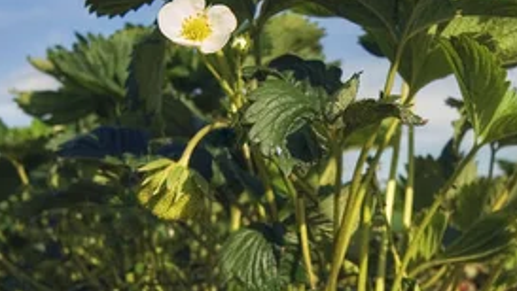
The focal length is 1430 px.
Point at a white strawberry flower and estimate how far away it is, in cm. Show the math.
Pixel: (196, 23)
Edges: (158, 14), (235, 29)
Span in the image = √((235 - 158)² + (29 - 14)²) = 78 px
Physical span ≈ 2.6 cm
Depth = focal length · physical span / span in the image = 1430 · 2.6 / 78 = 47.7 cm
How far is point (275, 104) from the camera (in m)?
0.460
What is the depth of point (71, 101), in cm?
68.4
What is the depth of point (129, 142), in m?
0.568
